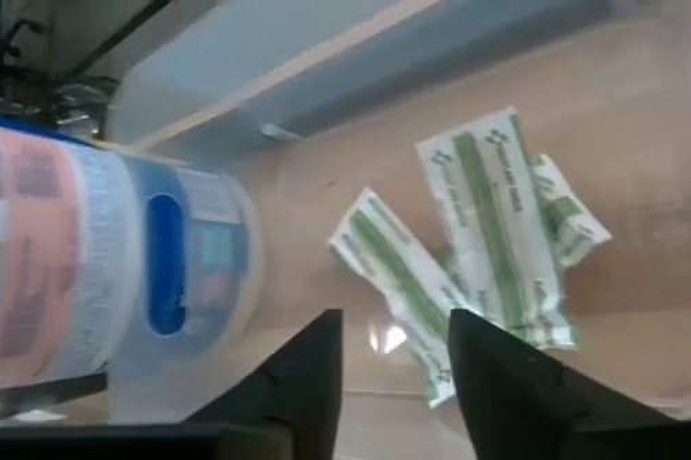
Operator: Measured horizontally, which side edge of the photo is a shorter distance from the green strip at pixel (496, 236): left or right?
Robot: right
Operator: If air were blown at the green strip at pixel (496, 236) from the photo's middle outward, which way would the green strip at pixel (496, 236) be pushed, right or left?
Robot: right
